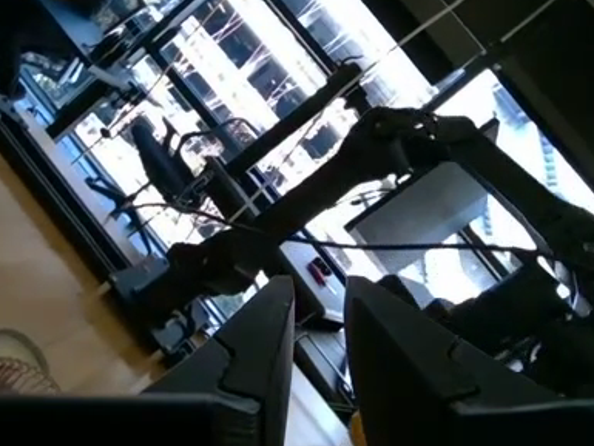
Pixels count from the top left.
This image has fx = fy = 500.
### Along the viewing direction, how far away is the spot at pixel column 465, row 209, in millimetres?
1366 millimetres.

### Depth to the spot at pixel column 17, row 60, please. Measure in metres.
2.494 metres.

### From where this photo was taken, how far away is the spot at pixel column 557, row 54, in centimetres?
313.4 centimetres.

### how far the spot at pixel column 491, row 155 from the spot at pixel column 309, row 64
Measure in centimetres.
294.2 centimetres.

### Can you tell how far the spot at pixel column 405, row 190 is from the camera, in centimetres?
100.3 centimetres.

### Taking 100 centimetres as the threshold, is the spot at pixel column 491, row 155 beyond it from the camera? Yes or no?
No.

